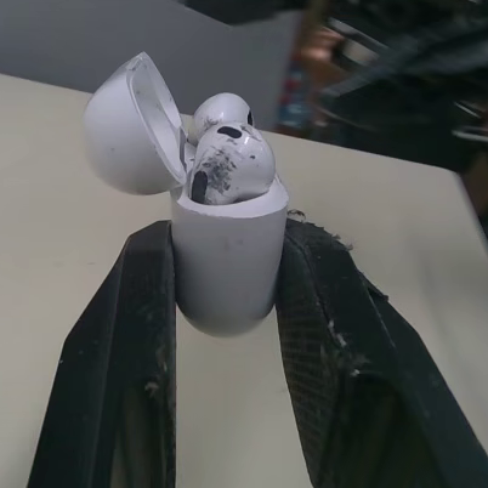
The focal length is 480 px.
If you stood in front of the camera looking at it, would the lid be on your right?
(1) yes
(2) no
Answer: 1
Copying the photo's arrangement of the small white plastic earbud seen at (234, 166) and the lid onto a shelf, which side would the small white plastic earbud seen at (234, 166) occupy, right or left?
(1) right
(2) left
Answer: 1
